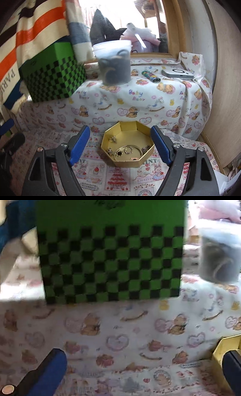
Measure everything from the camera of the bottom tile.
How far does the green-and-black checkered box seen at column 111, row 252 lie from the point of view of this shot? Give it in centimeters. Around 20.5 centimetres
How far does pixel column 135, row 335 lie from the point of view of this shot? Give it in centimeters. Around 28.1 centimetres
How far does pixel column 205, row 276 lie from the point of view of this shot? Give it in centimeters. Around 29.5 centimetres
